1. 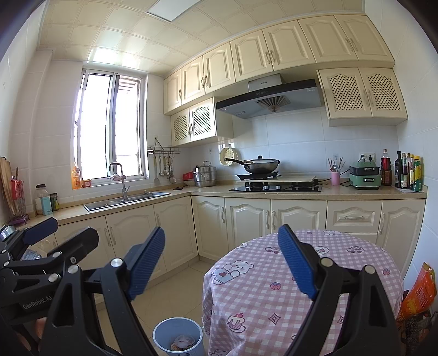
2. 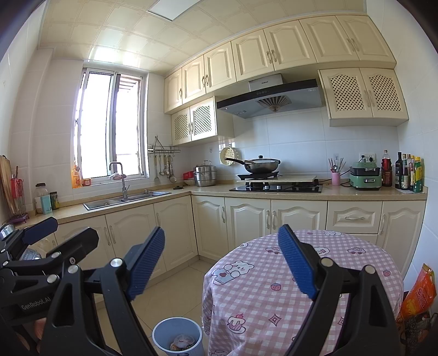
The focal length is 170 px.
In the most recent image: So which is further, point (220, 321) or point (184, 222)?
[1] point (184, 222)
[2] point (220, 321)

[1] point (184, 222)

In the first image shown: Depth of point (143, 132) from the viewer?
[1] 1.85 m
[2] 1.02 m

[1] 1.85 m

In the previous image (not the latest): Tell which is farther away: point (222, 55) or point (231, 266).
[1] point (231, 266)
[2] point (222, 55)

[2] point (222, 55)

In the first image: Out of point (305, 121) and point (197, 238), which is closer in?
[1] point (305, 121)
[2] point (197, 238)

[1] point (305, 121)

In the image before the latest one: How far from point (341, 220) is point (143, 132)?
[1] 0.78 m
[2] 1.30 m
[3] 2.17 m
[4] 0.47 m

[3] 2.17 m

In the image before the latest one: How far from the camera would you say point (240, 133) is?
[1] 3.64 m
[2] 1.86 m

[2] 1.86 m

